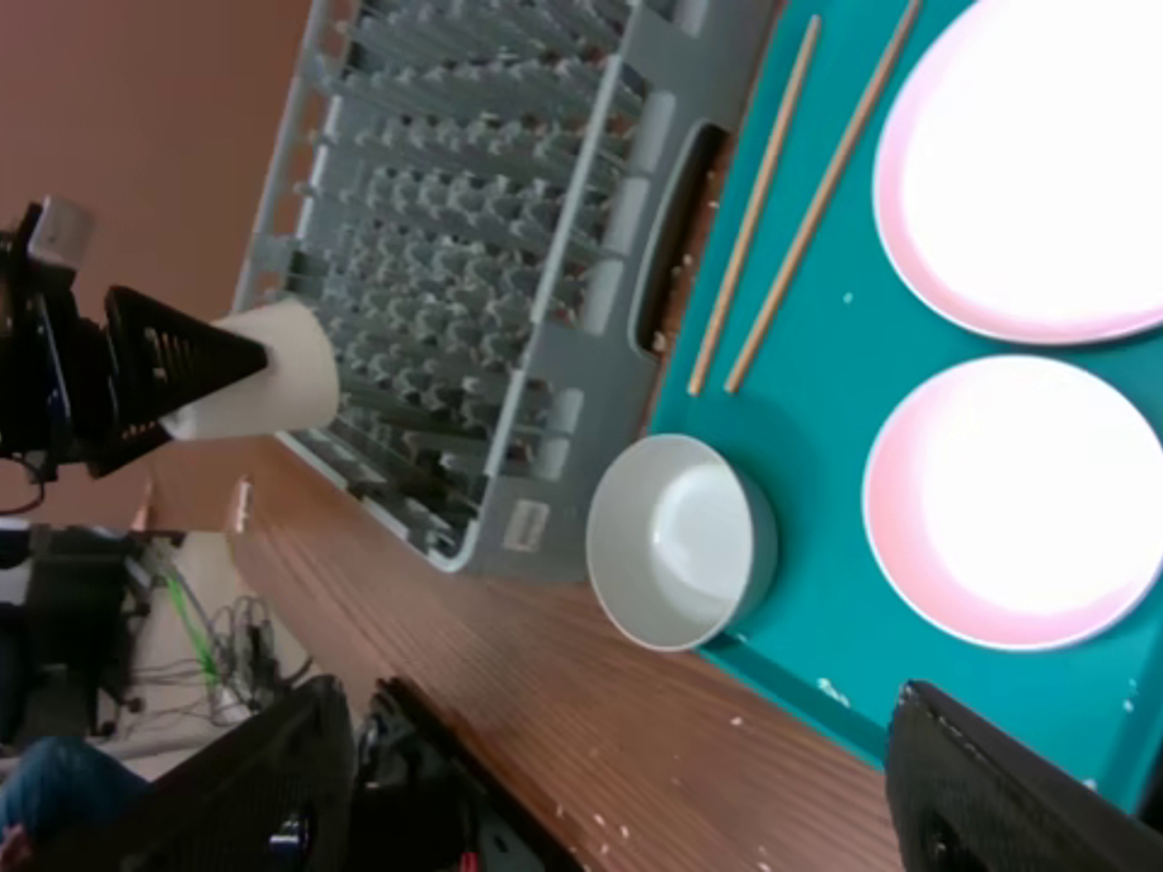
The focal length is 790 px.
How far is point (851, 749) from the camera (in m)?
0.384
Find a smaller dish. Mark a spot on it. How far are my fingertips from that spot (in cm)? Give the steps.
Where the fingertips would meet: pixel (613, 721), depth ≈ 9.5 cm
Smaller dish: pixel (1018, 471), depth ≈ 35.1 cm
Forward = object depth − fingertip depth = 35.1 − 9.5 = 25.6 cm
Right of the fingertips ≈ 18.1 cm
Down from the fingertips ≈ -1.7 cm
Total distance = √(forward² + right² + down²) = √(25.6² + 18.1² + (-1.7)²) = 31.4 cm
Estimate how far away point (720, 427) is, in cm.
48.4
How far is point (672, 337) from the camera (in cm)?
52.3
